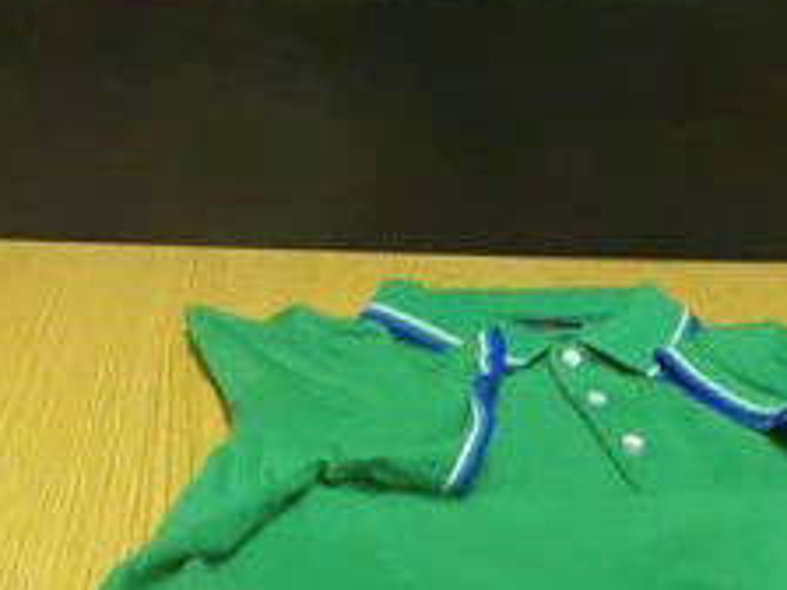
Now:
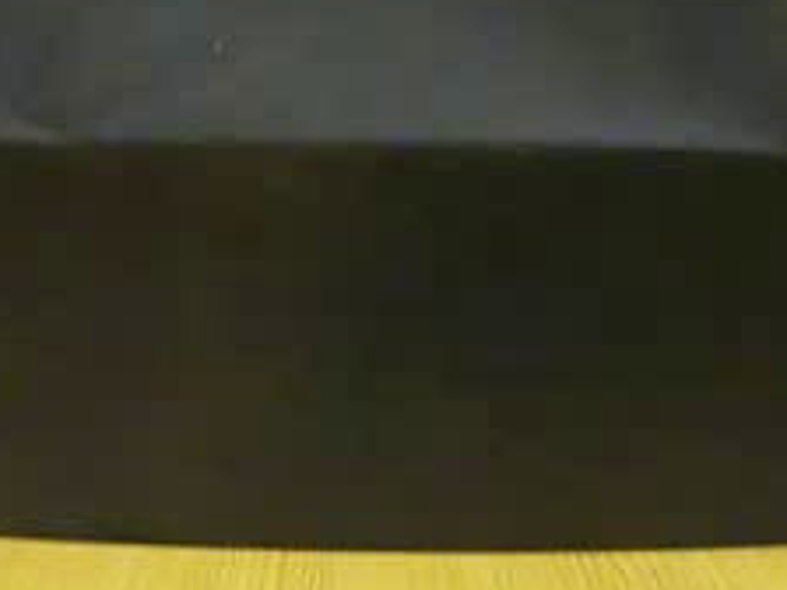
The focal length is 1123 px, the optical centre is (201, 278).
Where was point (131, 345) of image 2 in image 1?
[97, 99]
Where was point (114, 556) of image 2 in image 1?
[82, 240]
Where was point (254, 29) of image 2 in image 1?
out of view
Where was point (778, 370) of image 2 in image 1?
[516, 126]
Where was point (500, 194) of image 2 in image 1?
[333, 7]
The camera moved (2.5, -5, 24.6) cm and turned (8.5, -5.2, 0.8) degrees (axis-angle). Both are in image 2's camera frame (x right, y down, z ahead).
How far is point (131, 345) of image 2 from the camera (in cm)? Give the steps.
In image 1: (97, 99)
Lens distortion: too large to triangulate
Estimated depth ≈ 42.8 cm
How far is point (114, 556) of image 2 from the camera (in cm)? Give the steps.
In image 1: (82, 240)
Lens distortion: too large to triangulate
Estimated depth ≈ 43.8 cm
